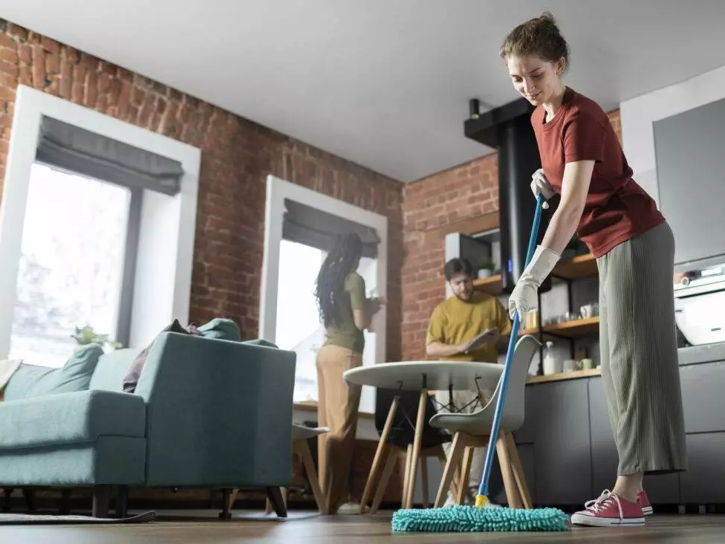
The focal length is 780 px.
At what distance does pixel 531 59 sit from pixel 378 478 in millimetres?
4063

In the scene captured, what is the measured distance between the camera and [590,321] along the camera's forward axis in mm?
4802

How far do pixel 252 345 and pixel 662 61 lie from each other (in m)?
3.25

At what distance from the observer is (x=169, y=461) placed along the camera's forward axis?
2.71 metres

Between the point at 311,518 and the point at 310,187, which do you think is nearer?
the point at 311,518

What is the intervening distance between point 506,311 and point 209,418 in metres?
2.64

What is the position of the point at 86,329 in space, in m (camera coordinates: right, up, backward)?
(-1.61, -0.34, -4.53)

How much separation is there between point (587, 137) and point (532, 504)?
7.84ft

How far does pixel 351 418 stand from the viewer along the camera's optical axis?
162 inches

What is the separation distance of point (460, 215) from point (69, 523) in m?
4.63

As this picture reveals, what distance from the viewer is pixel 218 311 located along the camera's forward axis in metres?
5.25

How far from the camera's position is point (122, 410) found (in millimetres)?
2608

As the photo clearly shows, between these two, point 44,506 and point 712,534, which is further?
point 44,506

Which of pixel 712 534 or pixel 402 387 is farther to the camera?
pixel 402 387

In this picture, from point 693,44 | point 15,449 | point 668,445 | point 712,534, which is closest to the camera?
point 712,534

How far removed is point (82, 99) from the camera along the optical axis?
4821 mm

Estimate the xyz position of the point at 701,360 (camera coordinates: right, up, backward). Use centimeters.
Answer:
(168, -44, -387)

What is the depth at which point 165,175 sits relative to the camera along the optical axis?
5101 mm

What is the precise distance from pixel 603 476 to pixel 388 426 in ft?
4.10

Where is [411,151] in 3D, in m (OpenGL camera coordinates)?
(0.39, 0.96, -6.22)

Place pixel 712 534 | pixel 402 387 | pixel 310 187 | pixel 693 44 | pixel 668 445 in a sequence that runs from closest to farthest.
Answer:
1. pixel 712 534
2. pixel 668 445
3. pixel 402 387
4. pixel 693 44
5. pixel 310 187

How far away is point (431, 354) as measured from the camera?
4429mm

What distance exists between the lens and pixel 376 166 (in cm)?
653
